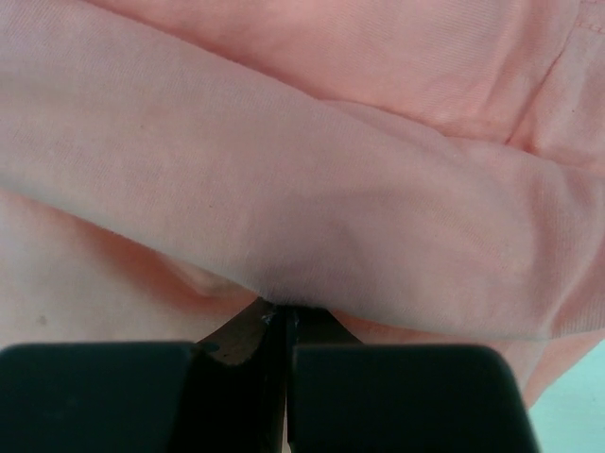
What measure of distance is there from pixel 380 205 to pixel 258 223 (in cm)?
3.4

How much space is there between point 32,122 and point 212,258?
59 millimetres

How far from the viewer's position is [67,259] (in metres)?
0.126

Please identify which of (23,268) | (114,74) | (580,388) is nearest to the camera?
(114,74)

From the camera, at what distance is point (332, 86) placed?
4.42 inches

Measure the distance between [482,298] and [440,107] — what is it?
2.30 inches

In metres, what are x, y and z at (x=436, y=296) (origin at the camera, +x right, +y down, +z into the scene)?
(0.038, 0.019, 0.107)

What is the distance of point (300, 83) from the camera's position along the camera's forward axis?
4.42 inches

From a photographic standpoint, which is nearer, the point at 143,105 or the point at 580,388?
the point at 143,105

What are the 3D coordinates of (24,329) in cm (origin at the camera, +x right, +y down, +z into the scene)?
(-10.6, 3.8, 14.0)

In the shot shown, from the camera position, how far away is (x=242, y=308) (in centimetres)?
13.2

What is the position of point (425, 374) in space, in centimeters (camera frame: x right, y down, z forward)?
(1.1, 1.3, 3.2)

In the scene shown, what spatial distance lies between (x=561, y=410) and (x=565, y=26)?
0.499 ft

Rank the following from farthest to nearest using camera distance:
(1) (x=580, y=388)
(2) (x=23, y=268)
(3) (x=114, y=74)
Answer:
(1) (x=580, y=388) > (2) (x=23, y=268) > (3) (x=114, y=74)

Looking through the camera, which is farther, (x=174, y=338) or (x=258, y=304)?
(x=174, y=338)

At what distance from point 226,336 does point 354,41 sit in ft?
0.290

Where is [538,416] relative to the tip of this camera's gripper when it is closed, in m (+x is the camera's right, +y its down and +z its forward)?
(0.109, 0.064, 0.014)

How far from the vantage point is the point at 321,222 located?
10.3 centimetres

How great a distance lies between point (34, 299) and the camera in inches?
5.24

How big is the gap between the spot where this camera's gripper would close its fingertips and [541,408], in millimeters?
124

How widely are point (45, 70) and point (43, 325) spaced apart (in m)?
0.093

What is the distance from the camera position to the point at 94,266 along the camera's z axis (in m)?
0.126

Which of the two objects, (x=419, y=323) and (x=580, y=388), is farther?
(x=580, y=388)

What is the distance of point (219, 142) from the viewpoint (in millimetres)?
100

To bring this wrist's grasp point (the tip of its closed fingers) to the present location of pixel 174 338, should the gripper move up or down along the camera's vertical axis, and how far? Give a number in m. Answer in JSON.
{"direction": "down", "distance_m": 0.020}

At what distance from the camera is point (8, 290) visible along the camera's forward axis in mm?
133

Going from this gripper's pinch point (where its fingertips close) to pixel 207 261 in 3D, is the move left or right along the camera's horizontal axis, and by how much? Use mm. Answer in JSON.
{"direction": "left", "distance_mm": 21}
